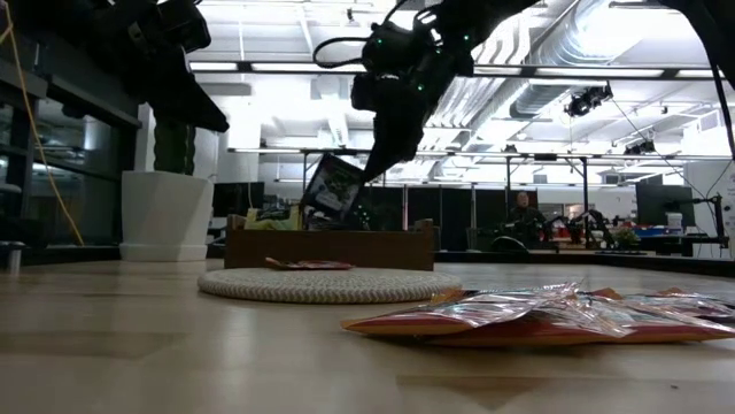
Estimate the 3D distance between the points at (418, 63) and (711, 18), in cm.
32.0
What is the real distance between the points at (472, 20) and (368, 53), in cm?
14.7
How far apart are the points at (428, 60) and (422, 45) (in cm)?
3.9
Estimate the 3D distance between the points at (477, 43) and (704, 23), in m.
0.249
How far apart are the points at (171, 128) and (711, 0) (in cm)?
62.1
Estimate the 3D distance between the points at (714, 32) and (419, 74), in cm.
32.4
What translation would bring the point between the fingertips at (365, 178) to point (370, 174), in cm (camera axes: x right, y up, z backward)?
0.6, 0.6, 0.5
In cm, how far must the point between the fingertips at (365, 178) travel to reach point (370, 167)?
1.7
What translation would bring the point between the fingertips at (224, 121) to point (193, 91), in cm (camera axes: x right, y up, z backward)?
-2.2, 2.4, 2.2
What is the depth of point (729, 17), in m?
0.395
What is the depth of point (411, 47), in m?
0.523
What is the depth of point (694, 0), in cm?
41.9
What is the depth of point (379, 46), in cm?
52.5
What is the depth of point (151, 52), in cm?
34.5
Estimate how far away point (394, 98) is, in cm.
41.6
